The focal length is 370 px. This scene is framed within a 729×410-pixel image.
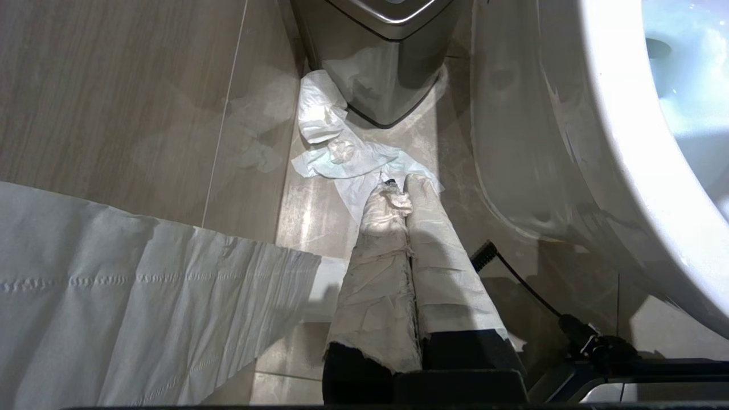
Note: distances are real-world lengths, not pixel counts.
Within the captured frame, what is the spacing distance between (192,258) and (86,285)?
58 millimetres

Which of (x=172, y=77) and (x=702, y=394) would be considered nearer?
(x=172, y=77)

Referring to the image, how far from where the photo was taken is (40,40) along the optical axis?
17.8cm

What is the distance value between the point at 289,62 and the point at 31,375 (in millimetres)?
567

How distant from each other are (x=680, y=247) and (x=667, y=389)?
9.18 inches

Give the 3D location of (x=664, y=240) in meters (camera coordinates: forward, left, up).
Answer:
(0.228, -0.185, -0.018)

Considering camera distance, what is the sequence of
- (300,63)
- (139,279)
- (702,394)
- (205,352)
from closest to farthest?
1. (139,279)
2. (205,352)
3. (702,394)
4. (300,63)

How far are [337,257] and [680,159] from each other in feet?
1.62

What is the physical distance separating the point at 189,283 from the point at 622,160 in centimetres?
26.2

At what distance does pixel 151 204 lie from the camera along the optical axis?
282 mm

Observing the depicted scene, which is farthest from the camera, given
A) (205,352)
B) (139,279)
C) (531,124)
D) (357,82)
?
(357,82)

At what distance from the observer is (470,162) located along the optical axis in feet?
2.16

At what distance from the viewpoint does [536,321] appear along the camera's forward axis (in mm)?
617

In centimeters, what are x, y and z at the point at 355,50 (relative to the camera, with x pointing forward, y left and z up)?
(47.1, 1.3, 20.4)

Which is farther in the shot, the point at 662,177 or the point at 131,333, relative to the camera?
the point at 662,177

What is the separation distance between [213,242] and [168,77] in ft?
0.56

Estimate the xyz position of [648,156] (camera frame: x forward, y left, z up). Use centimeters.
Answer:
(23.3, -17.9, 3.5)

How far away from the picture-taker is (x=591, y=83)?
0.25 meters

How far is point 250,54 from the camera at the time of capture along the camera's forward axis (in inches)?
17.09

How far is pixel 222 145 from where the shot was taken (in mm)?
392

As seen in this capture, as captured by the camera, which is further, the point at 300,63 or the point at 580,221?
the point at 300,63

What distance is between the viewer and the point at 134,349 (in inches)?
5.39

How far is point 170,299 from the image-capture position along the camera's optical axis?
0.15 meters
